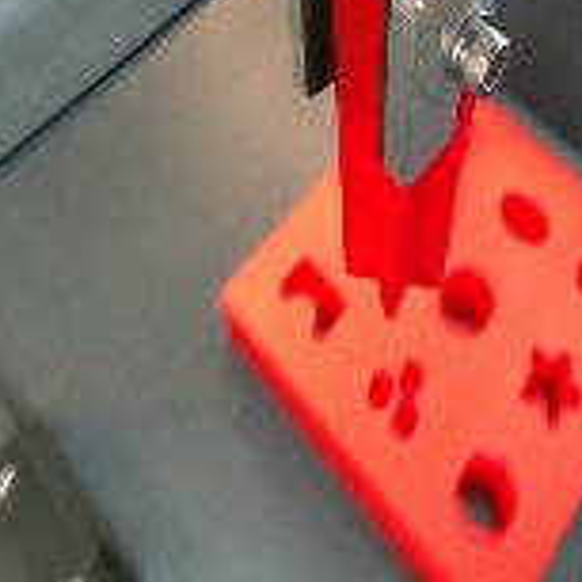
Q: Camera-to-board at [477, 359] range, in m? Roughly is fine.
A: 0.37 m
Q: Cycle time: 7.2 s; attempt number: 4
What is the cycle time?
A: 7.2 s
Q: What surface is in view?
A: It is a plain, smooth grey surface.
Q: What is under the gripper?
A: A red board with shaped holes.
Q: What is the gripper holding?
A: It is holding a red, ridged peg.
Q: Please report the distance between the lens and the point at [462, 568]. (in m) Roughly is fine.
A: 0.33 m
